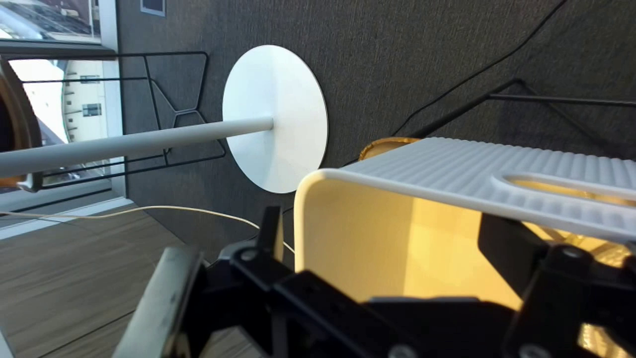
**Question:** Is the separation between the spot at pixel <313, 132> and the camera under 0.6 meters? (yes/no)
**Answer:** No

**Question:** Need depth of the spot at pixel <266, 43> from the camera. A rough figure will do. Answer in a sentence.
**Answer:** The photo places the spot at pixel <266, 43> at a depth of 1.4 meters.

**Question:** Depth to the spot at pixel <45, 100>, please. A rough figure will do. Answer in a sentence.
**Answer:** In camera coordinates, the spot at pixel <45, 100> has a depth of 2.3 meters.

**Question:** What is the depth value of the spot at pixel <496, 141>? A rough figure will do. Answer in a sentence.
**Answer:** The distance from the camera to the spot at pixel <496, 141> comes out to 0.9 meters.

